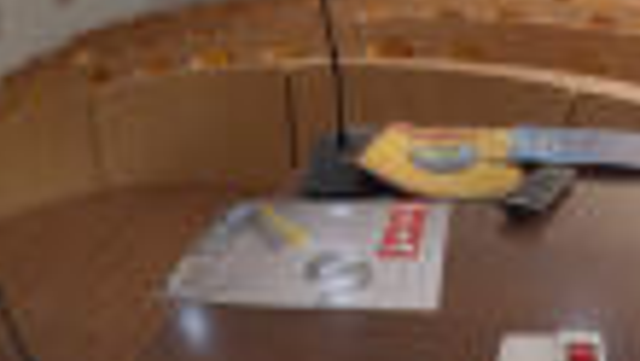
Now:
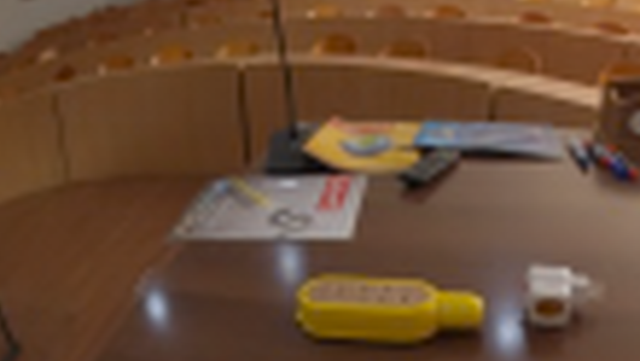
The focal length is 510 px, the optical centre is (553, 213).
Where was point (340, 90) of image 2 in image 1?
[397, 95]
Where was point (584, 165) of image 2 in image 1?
out of view
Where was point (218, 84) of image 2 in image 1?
[263, 86]
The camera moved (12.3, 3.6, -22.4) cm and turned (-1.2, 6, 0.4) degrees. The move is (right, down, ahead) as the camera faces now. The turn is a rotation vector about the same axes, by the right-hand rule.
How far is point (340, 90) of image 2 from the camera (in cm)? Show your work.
Same point in image 1: (397, 95)
Lens distortion: too large to triangulate
Estimated depth: about 256.2 cm
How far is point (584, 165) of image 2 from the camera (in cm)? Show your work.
Same point in image 1: out of view, so can't triangulate
Estimated depth: about 91.8 cm
